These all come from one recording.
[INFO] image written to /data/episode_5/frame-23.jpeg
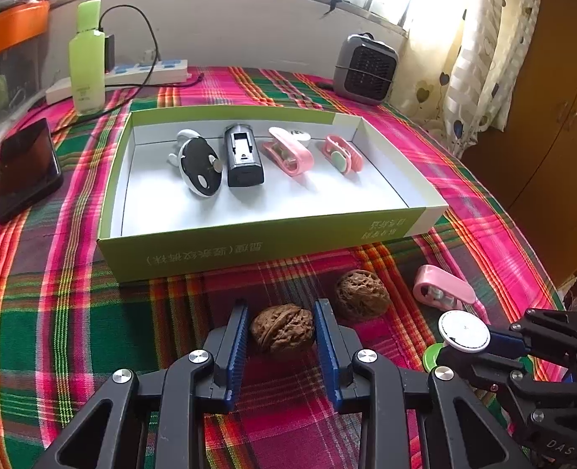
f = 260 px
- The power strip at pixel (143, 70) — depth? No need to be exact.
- Looks like 297 mm.
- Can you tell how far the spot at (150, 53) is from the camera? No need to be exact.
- Roughly 309 mm from the viewpoint.
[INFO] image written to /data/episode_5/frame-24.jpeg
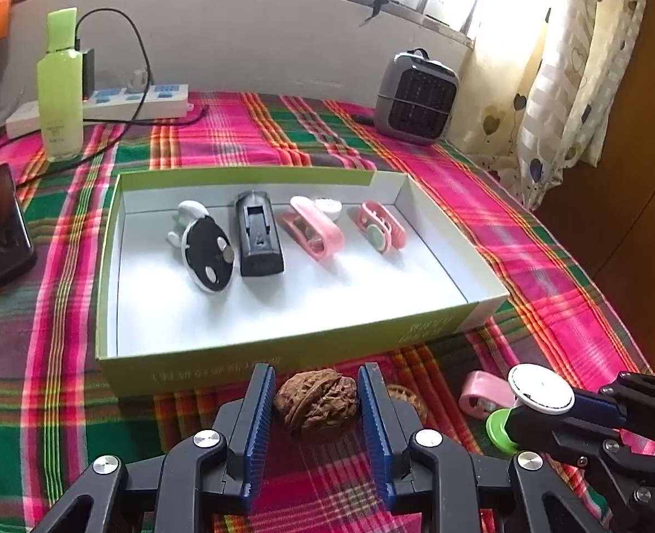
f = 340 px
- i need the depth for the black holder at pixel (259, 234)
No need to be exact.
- The black holder at pixel (259, 234) sits about 208 mm away.
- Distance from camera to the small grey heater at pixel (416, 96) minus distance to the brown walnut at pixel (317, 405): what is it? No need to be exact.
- The small grey heater at pixel (416, 96) is 333 mm farther back.
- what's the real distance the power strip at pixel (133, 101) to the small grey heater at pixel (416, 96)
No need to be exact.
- Estimated: 376 mm.
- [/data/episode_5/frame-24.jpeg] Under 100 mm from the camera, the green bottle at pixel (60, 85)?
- no
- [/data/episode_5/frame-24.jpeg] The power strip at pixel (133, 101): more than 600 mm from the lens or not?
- no
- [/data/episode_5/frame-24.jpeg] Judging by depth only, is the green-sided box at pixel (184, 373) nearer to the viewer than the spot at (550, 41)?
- yes
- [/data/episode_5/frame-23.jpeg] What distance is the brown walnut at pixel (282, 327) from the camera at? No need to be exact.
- 105 mm from the camera.
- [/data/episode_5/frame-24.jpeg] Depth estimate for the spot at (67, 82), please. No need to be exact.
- 211 mm from the camera.
